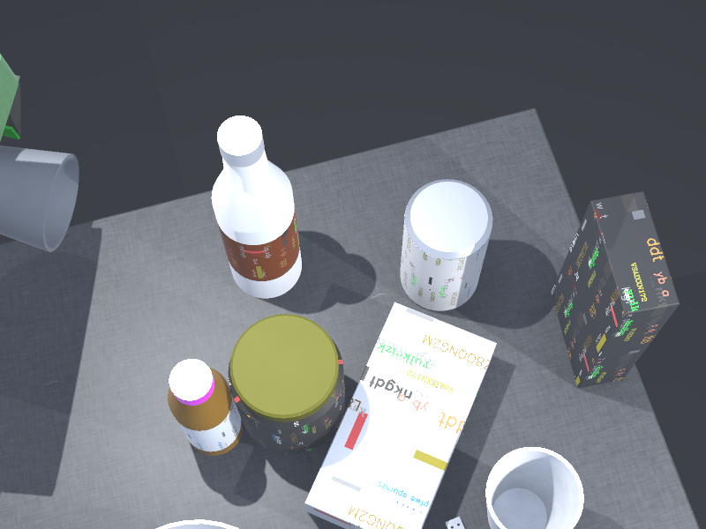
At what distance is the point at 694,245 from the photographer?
1783 millimetres

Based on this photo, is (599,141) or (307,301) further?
(599,141)

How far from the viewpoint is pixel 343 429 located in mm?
882

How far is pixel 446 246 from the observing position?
0.849 m

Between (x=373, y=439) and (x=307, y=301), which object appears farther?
(x=307, y=301)

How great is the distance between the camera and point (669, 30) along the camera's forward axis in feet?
6.331

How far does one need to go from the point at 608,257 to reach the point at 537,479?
194 millimetres

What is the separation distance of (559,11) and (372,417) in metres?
1.238

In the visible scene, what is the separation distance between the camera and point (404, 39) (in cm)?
192.7

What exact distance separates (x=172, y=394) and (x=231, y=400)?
0.048 metres

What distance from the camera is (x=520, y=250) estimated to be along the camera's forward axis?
3.212ft

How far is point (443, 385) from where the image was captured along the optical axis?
89.4 cm

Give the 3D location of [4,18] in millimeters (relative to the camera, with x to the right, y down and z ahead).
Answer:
(-590, -418, 1949)

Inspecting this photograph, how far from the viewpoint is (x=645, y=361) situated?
1714 mm

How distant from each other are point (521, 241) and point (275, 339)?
25.8 centimetres

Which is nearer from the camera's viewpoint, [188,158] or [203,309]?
[203,309]

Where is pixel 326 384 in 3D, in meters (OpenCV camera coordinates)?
(-0.019, 0.086, 0.824)

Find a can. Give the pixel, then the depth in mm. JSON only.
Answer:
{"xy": [444, 243], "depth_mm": 850}
